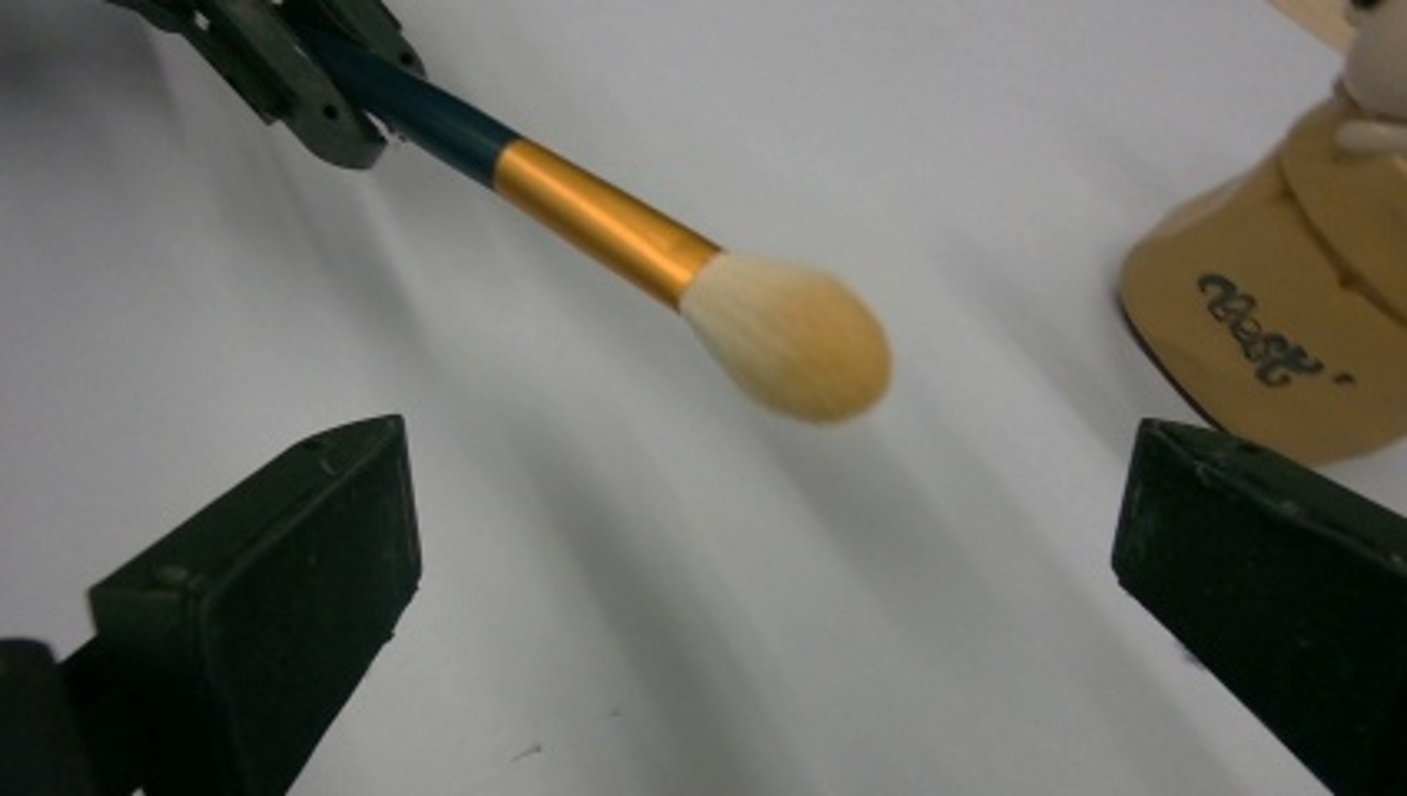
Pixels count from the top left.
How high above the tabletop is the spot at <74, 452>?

around 0.000 metres

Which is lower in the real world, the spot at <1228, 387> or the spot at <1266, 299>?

the spot at <1228, 387>

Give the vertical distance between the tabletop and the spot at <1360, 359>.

around 0.045 metres

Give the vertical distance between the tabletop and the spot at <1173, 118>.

around 0.000 metres

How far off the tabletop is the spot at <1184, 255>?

around 0.031 metres

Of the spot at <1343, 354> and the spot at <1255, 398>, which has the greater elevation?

the spot at <1343, 354>

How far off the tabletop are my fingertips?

around 0.070 metres

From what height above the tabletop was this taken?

around 0.172 metres

